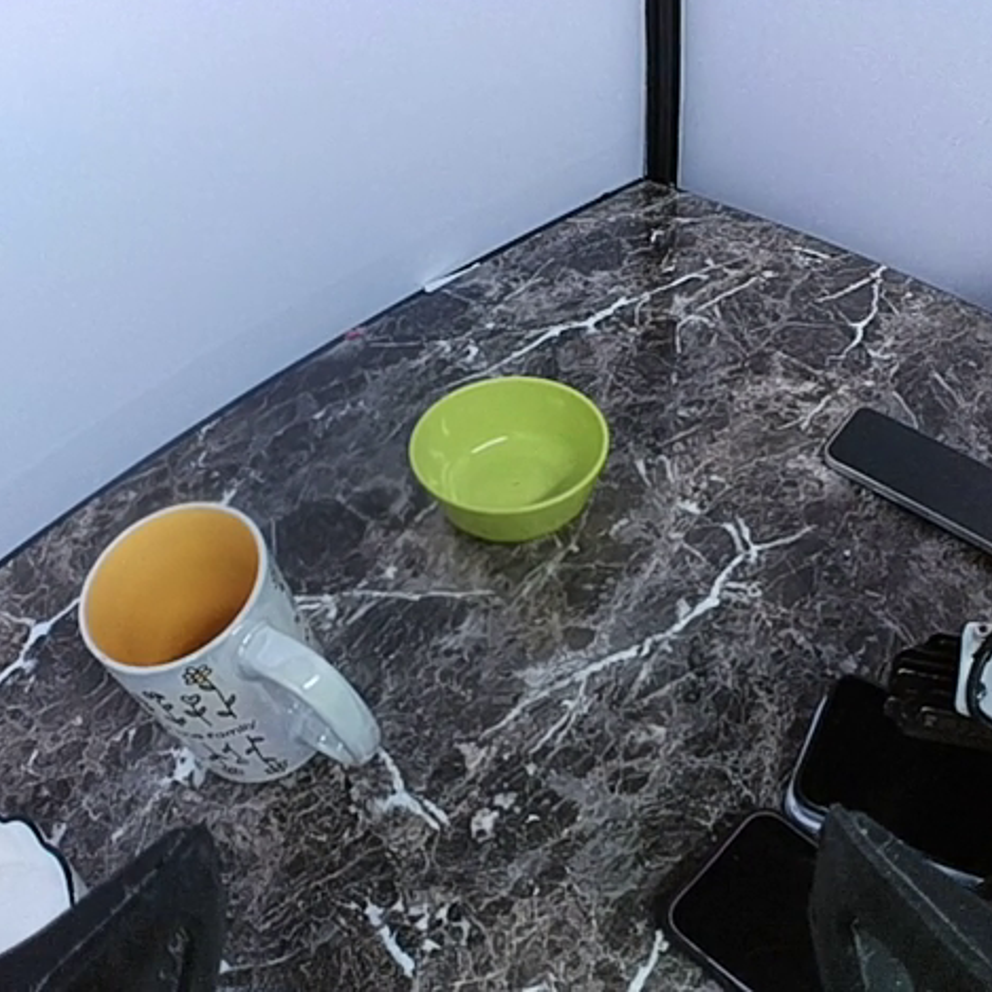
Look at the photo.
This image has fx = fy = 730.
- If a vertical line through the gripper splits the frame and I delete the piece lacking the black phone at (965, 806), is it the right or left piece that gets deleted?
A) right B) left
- B
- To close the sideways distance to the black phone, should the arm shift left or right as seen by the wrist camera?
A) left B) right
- B
